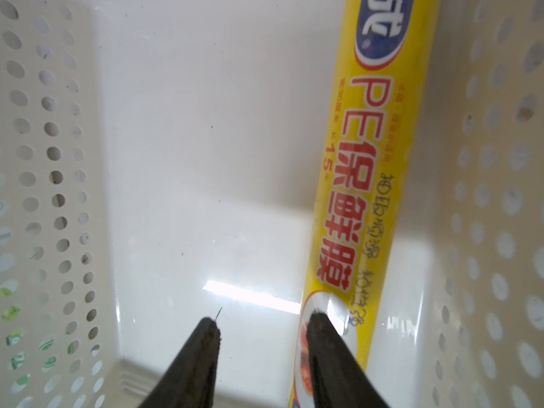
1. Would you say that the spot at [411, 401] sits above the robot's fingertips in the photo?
No.
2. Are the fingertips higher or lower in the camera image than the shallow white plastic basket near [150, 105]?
Lower.
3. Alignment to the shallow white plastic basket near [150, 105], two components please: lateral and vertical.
Left 3.1 inches and up 2.7 inches.
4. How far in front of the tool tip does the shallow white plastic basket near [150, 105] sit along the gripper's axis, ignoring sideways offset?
4.5 inches.
